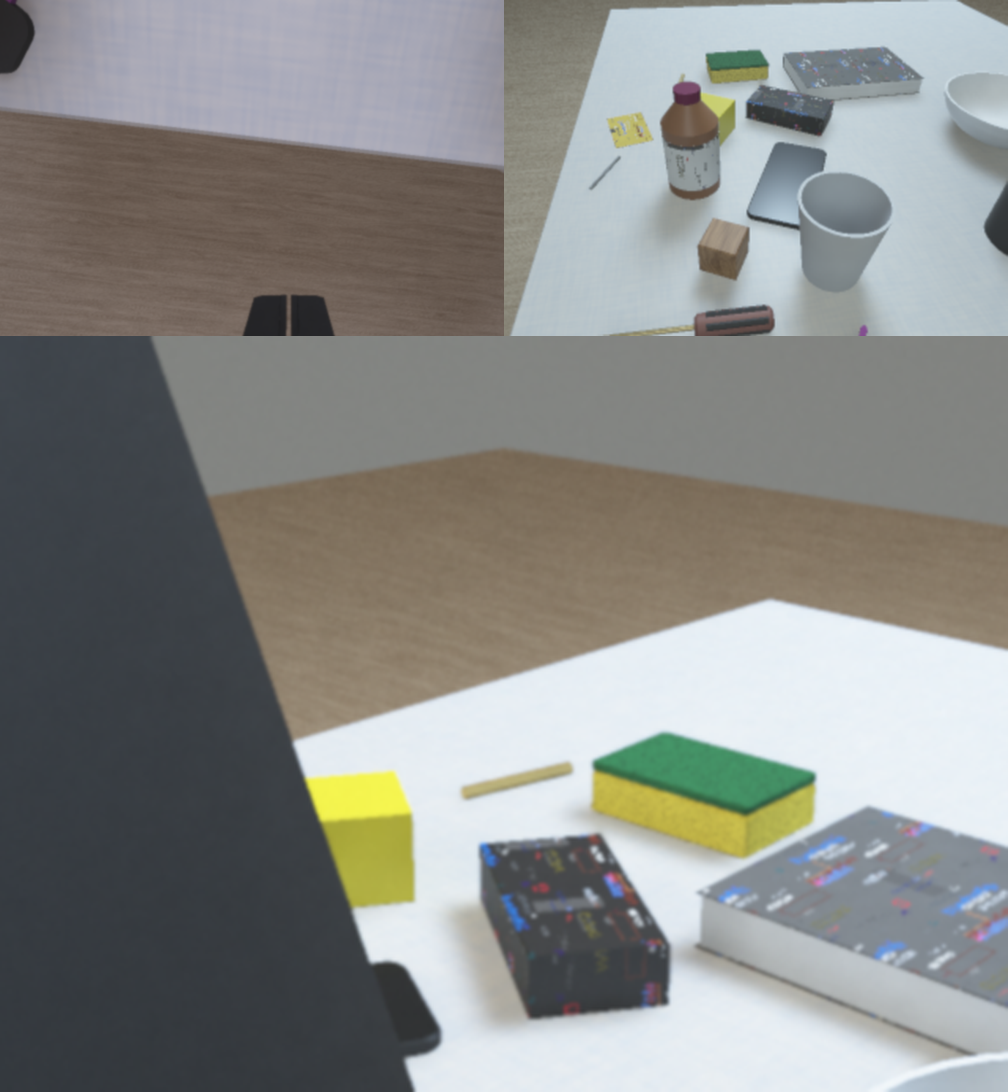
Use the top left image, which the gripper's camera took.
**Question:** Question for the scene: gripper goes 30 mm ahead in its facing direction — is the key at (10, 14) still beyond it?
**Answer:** Yep.

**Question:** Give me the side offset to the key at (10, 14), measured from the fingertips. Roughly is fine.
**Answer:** The left/right displacement of the key at (10, 14) relative to the tool tip is 0.10 m to the left.

